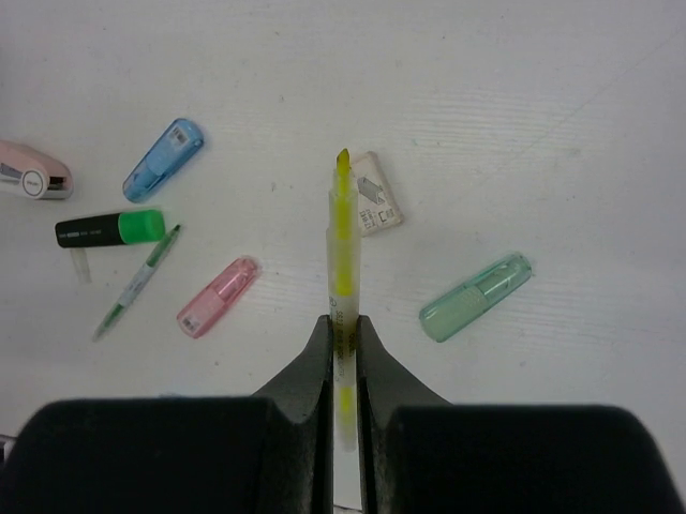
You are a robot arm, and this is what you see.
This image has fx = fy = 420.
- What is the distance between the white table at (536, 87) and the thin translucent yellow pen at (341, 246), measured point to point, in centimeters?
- approximately 22.9 centimeters
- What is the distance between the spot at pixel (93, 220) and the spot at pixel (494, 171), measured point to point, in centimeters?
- approximately 32.2 centimeters
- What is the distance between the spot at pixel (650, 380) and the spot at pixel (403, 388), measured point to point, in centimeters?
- approximately 28.7 centimeters
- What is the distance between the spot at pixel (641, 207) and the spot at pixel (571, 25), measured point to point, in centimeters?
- approximately 12.5 centimeters
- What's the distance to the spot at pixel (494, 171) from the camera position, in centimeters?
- approximately 28.8 centimeters
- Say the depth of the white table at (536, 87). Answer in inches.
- approximately 10.8 inches
